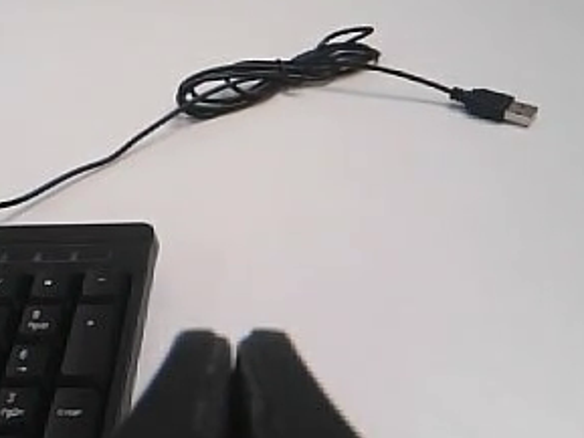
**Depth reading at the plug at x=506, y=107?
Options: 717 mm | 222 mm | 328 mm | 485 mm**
485 mm

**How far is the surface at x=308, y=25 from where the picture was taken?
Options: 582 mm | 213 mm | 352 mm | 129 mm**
582 mm

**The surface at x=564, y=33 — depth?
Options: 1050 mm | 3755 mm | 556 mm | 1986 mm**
556 mm

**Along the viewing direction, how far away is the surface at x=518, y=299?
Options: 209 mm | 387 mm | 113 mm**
387 mm

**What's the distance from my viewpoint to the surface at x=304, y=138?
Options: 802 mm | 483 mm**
483 mm

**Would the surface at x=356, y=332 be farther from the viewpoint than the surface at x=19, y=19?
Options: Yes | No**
No

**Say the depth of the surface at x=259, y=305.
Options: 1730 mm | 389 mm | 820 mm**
389 mm

